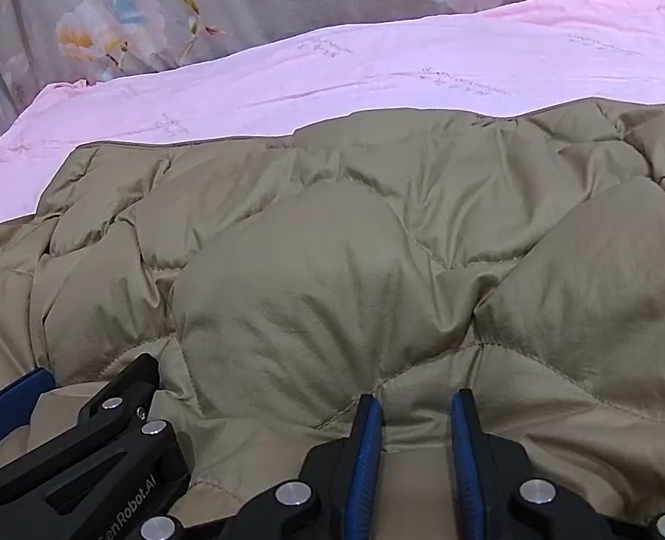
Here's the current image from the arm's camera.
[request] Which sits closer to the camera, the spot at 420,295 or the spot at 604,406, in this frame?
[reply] The spot at 604,406.
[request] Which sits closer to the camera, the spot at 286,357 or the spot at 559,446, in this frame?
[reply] The spot at 559,446.
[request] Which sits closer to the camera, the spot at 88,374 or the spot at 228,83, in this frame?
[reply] The spot at 88,374.
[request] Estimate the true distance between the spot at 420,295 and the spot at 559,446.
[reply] 2.1 inches.
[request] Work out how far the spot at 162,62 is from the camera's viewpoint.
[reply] 29.4 inches.
